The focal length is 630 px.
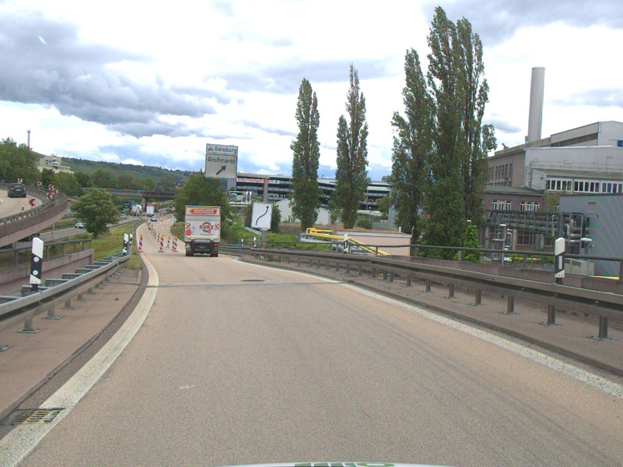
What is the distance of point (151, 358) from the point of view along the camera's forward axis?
755 cm

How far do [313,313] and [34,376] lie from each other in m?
6.09

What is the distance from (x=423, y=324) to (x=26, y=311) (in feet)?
19.5

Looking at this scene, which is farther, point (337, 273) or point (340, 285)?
point (337, 273)

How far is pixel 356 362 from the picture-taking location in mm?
7349

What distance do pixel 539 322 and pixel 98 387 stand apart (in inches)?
266

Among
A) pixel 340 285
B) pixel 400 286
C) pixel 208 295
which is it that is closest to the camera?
pixel 208 295

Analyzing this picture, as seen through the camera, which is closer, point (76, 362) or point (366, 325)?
point (76, 362)

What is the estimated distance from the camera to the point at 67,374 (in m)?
6.94

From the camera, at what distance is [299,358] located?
755cm

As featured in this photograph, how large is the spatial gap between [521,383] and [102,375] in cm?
434

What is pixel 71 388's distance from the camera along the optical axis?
616 centimetres

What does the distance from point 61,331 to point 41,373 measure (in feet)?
8.41

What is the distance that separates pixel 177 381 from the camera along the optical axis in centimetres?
641

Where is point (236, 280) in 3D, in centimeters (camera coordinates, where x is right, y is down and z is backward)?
(-233, 137, -1940)

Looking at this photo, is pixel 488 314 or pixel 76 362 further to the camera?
pixel 488 314

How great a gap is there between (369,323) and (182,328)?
3019 millimetres

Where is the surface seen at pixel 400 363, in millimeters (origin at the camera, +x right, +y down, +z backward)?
(1039, 1440, -7325)

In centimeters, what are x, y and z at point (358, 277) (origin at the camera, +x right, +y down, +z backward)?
(142, 128, -1929)

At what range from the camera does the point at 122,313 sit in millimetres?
11454

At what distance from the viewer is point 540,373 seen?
671cm

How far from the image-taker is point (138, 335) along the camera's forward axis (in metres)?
9.23

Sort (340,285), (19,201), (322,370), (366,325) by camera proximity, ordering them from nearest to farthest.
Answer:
1. (322,370)
2. (366,325)
3. (340,285)
4. (19,201)
